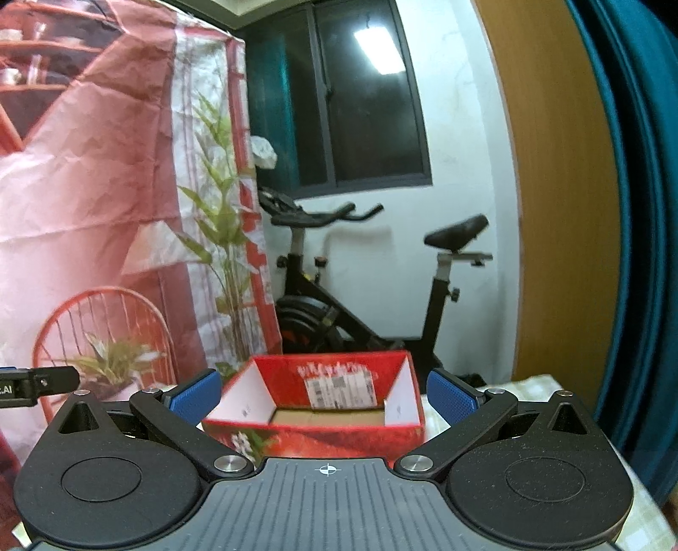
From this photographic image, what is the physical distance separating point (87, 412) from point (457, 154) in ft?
4.668

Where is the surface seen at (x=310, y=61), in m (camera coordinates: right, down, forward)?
(-0.081, -1.322, 1.426)

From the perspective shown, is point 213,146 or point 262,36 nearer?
point 213,146

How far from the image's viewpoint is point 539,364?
27.43 inches

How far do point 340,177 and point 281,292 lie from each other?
671 mm

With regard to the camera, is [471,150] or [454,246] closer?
[454,246]

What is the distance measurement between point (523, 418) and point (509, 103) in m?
0.809

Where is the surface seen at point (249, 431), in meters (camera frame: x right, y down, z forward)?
(-0.100, 0.179, 0.385)

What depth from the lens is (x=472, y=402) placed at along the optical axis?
0.292 ft

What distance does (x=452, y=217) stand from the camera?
125.8 centimetres

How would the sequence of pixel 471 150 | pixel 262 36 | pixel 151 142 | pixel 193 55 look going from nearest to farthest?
pixel 151 142 → pixel 193 55 → pixel 471 150 → pixel 262 36

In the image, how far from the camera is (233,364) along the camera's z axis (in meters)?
1.022

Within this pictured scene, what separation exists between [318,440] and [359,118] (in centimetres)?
151.2

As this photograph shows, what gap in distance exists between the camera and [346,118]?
1.439 meters

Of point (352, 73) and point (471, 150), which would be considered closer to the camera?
point (471, 150)

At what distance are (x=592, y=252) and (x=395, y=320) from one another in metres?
0.968

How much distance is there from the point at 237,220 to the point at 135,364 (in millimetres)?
588

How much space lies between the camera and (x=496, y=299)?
1.259 meters

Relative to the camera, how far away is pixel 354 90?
54.32 inches

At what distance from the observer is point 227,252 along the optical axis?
0.999 meters

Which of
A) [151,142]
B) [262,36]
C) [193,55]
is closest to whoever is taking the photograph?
[151,142]

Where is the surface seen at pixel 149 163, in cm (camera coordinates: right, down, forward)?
(-46.3, -34.9, 69.0)

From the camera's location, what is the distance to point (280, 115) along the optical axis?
5.264ft
